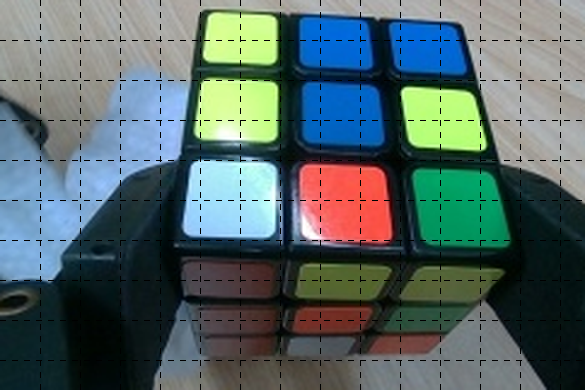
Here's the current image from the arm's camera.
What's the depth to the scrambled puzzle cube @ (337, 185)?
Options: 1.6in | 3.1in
3.1in
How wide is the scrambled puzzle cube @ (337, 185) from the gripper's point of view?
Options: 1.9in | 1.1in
1.9in
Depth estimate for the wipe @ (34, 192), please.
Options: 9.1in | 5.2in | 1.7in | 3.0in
5.2in
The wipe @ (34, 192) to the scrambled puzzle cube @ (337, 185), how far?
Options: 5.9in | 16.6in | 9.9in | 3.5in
3.5in
